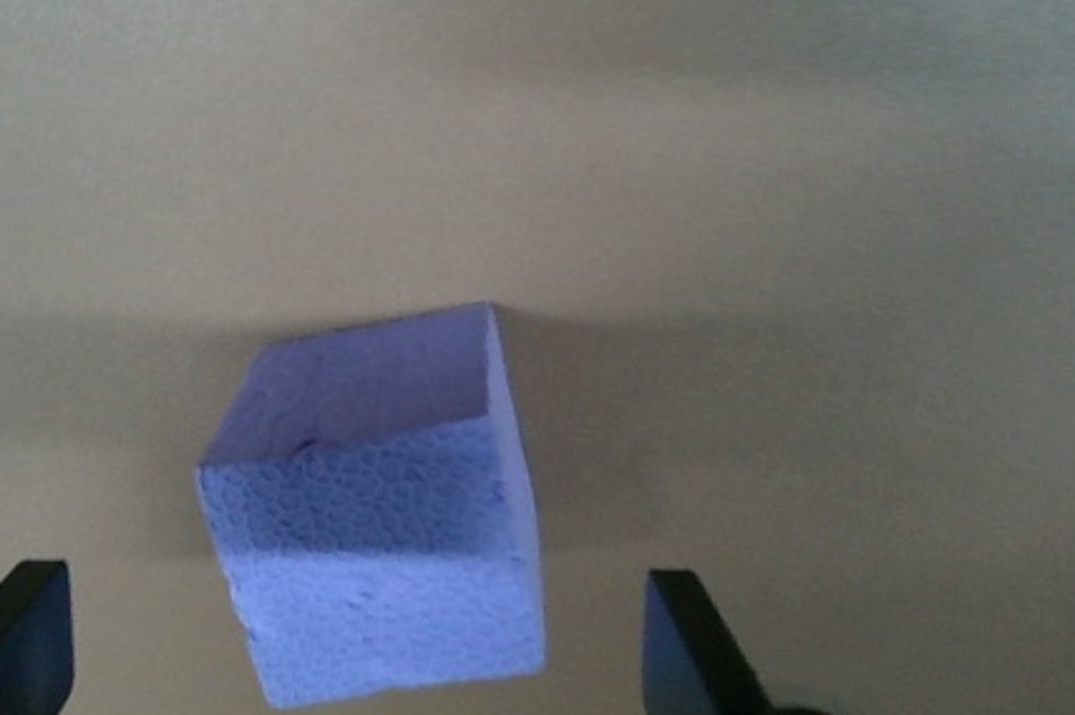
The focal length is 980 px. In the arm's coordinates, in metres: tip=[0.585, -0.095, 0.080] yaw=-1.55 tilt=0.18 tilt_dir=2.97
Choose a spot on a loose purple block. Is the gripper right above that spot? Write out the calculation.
Loose purple block: pixel (376, 517)
Going straight down, the gripper lands at: (372, 535)
Gap right in the picture ~ 0.001 m
Gap up in the picture ~ 0.004 m
Picture right, in the arm's axes = (cos(yaw), sin(yaw)) = (cos(-1.55), sin(-1.55)) = (0.021, -1.000)
Picture up, in the arm's axes = (-sin(yaw), cos(yaw)) = (1.000, 0.021)
Move = gap right * picture right + gap up * picture up = 0.001 * (0.021, -1.000) + 0.004 * (1.000, 0.021) = (0.004, -0.001) m
New position = tip + move = (0.585, -0.095) + (0.004, -0.001) = (0.589, -0.096) m
Length of the move = sqrt(0.004**2 + (-0.001)**2) = 0.004 m
Lined up (within 0.02 m)? 0.004 < 0.02, so yes
